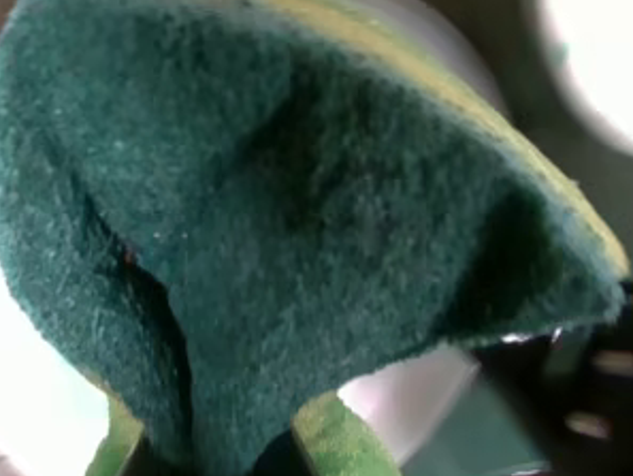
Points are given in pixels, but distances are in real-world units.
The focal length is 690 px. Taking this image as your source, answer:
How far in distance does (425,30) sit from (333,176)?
0.151 meters

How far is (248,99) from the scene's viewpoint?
6.9cm

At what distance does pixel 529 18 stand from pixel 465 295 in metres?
0.171

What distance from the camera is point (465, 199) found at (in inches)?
2.90

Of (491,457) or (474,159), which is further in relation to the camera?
(491,457)

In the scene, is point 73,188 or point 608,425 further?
point 608,425

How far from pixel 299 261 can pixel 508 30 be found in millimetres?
174

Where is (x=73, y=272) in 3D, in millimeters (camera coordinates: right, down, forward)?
(-26, 4, 70)

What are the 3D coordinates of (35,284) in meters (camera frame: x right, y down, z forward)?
(-0.030, 0.005, 0.071)

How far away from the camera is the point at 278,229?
0.071 m

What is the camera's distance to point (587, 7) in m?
0.212

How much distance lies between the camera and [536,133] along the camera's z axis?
0.796ft

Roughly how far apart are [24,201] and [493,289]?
5.0 centimetres

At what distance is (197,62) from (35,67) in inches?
0.67

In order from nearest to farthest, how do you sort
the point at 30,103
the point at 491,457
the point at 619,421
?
1. the point at 30,103
2. the point at 619,421
3. the point at 491,457

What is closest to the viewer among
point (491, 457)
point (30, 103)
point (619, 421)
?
point (30, 103)

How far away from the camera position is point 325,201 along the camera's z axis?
0.071 metres

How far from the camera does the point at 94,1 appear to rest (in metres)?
0.066

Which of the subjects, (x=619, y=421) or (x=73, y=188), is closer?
(x=73, y=188)

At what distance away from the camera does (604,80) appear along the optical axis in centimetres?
22.3

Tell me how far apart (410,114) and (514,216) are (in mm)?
15

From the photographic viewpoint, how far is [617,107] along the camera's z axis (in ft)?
0.758

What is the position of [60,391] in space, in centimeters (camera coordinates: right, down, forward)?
(-7.9, 4.7, 20.8)
